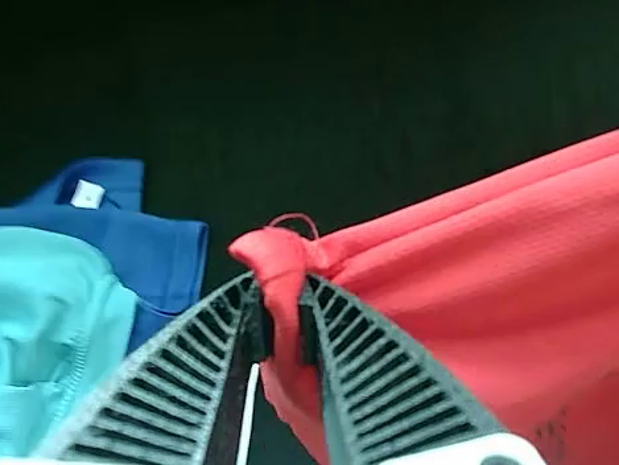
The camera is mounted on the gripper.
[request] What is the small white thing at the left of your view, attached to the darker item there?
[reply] A clothing tag
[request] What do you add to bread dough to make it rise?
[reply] Yeast
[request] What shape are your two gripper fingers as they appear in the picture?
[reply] They are long, ribbed wedges that taper toward their tips.
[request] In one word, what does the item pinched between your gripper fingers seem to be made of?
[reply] Fabric
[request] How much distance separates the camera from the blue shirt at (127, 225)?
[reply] 0.390 m
